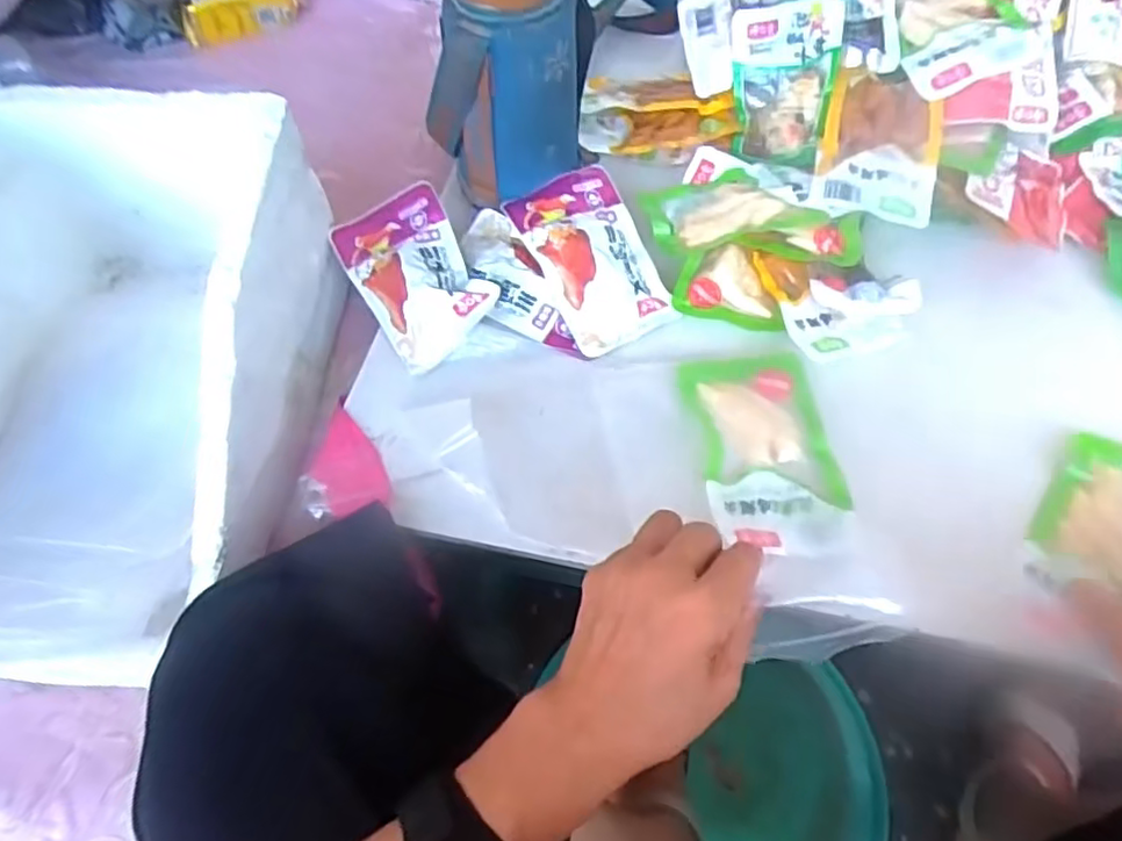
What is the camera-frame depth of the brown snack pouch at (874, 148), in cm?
53.2
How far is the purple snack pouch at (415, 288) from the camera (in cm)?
51.9
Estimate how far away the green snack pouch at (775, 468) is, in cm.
44.2
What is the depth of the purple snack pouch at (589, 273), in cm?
51.8
